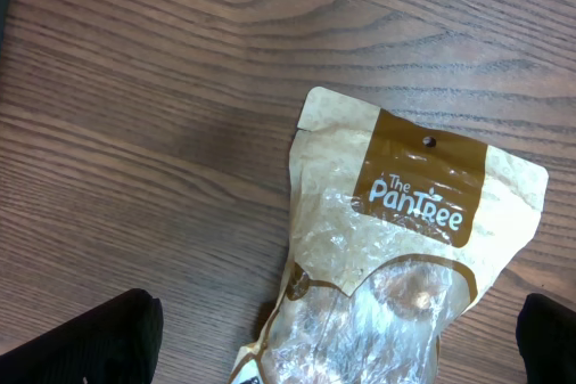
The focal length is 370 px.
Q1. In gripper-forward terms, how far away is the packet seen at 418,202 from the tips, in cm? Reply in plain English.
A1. In the pointing direction, the distance still to close between the jaws and the packet seen at 418,202 is 10.9 cm.

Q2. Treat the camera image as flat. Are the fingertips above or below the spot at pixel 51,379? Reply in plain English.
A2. In the camera image, the fingertips are above the spot at pixel 51,379.

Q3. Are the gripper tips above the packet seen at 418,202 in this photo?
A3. No.

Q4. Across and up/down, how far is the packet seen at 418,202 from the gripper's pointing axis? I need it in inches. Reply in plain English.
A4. The in-plane displacement from the gripper axis to the packet seen at 418,202 amounts to 1.9 in right and 1.1 in down.

